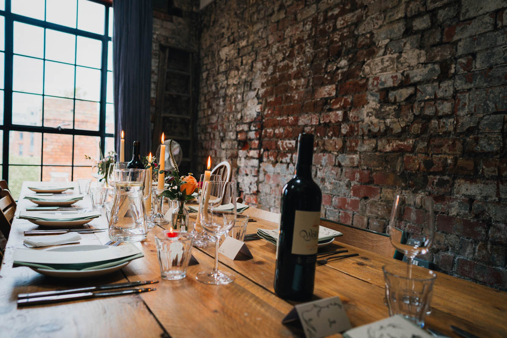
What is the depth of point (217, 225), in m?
0.79
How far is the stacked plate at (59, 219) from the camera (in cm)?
118.9
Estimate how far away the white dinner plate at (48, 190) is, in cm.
206.5
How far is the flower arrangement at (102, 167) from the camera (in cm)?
217.6
